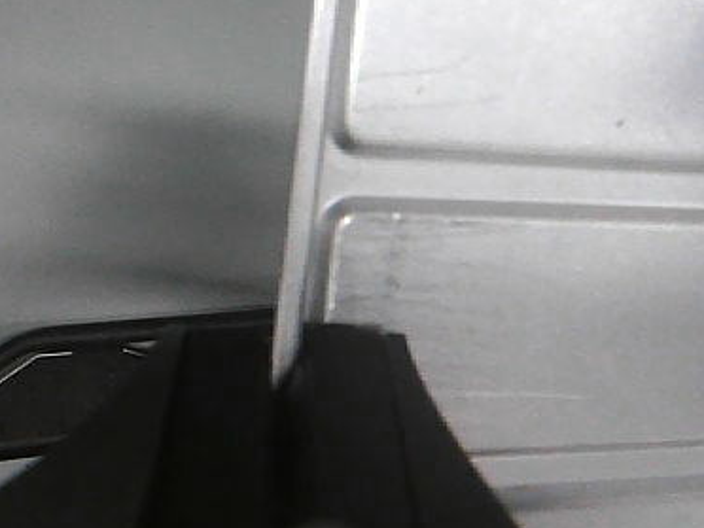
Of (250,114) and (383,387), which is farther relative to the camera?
(250,114)

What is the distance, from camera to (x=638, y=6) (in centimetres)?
14.9

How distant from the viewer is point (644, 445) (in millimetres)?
178

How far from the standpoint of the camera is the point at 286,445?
0.100 metres

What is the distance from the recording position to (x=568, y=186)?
15.7cm

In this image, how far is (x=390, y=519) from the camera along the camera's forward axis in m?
0.084

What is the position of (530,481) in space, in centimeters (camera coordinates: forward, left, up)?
(17.5, -3.1, -3.8)

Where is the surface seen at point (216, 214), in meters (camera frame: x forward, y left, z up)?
(1.051, 0.153, 0.055)

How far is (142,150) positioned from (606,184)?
87.0cm

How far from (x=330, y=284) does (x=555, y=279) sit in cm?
3.9

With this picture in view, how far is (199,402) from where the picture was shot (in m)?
0.099

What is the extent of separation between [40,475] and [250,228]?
3.298ft

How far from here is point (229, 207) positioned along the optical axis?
41.56 inches

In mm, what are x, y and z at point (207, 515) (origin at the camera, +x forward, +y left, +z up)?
(84, 13, -22)

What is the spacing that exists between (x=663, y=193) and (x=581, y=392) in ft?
0.120

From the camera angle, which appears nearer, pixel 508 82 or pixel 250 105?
pixel 508 82

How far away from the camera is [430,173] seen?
147 millimetres

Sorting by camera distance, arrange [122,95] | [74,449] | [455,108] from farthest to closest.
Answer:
1. [122,95]
2. [455,108]
3. [74,449]

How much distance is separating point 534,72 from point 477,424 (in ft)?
0.203

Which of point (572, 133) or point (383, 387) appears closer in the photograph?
point (383, 387)

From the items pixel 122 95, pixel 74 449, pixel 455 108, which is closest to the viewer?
pixel 74 449

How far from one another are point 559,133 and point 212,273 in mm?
944

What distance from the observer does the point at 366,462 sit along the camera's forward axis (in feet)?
0.302
